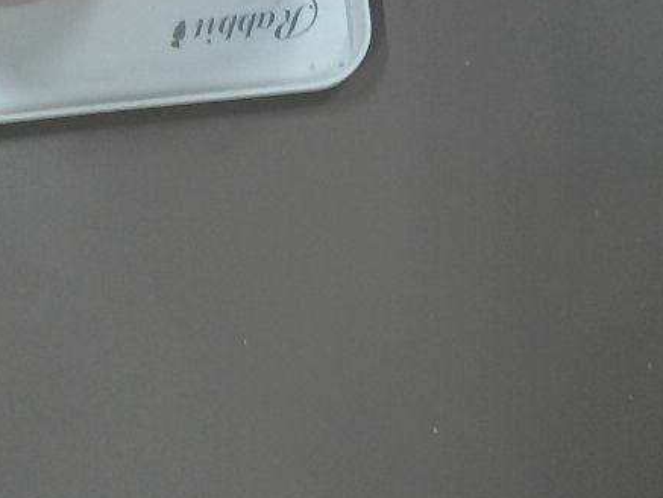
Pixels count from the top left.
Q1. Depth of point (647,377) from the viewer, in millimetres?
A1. 386

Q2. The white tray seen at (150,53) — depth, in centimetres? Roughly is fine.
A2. 41

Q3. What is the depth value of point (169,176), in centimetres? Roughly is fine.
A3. 41

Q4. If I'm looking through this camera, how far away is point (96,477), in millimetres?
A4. 386

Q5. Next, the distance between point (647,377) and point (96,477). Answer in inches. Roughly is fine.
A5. 12

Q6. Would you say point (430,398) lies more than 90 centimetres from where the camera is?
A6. No.

